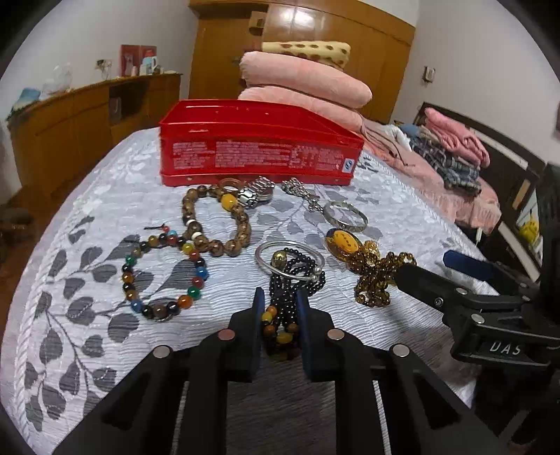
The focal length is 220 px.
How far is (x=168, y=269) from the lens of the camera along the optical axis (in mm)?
127

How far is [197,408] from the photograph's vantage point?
41 millimetres

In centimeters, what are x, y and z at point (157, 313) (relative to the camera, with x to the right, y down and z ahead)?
(-6.7, 4.1, 9.9)

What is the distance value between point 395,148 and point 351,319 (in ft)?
3.19

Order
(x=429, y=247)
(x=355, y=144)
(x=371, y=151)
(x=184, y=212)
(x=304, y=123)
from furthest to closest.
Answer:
(x=371, y=151) → (x=304, y=123) → (x=355, y=144) → (x=429, y=247) → (x=184, y=212)

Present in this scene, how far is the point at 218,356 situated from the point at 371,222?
0.681 ft

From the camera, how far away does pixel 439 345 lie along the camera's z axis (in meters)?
0.11

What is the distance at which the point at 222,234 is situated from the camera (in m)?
0.16

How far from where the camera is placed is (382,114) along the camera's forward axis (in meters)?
2.80

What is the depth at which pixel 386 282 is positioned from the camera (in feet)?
0.46

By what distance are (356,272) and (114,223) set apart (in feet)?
0.67

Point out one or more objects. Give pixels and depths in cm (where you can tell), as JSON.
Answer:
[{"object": "black bead strand", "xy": [285, 299]}, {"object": "low wooden sideboard", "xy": [87, 116]}, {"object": "tall glossy wooden wardrobe", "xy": [315, 31]}, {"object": "bedspread", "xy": [104, 217], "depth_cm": 14.7}]

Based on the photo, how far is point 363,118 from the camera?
3.352ft

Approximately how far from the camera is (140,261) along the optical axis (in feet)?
0.41

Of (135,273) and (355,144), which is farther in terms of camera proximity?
(355,144)

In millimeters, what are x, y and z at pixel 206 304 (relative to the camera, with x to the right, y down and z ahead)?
(-43, 38, 116)

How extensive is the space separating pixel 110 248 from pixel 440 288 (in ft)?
0.71

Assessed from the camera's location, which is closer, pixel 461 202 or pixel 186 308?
pixel 186 308
